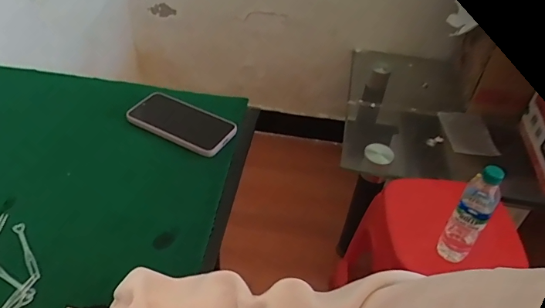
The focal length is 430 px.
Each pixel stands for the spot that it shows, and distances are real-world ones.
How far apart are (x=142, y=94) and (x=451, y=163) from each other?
803mm

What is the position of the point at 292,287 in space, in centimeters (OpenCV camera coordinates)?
(1.7, 11.8, 38.5)

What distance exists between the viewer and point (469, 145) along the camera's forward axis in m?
1.112

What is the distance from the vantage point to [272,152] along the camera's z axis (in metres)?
1.564

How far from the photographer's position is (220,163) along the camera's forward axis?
1.985 feet

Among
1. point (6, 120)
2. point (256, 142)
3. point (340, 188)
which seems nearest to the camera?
point (6, 120)

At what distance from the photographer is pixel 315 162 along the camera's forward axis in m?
1.507

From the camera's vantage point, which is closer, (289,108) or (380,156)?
(380,156)

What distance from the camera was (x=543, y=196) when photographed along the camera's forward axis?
106.5 centimetres

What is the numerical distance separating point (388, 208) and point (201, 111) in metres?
0.610

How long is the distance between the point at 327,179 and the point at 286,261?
0.310 meters

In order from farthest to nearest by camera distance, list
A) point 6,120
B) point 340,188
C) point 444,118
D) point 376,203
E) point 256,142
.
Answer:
point 256,142 > point 340,188 > point 444,118 > point 376,203 > point 6,120

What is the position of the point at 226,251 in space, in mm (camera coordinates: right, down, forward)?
(-152, 324, 1437)

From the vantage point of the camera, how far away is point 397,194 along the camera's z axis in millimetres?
1050

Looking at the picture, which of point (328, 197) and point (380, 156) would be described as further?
point (328, 197)

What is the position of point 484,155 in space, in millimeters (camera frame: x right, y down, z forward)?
(546, 5, 1116)

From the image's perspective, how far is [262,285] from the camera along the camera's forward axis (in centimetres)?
142.7

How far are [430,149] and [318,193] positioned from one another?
17.92 inches

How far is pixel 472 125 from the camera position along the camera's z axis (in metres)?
1.262

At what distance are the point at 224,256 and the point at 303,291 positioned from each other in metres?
1.087

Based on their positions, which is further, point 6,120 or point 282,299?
point 6,120

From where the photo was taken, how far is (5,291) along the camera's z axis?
445 mm

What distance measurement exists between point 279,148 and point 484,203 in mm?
883
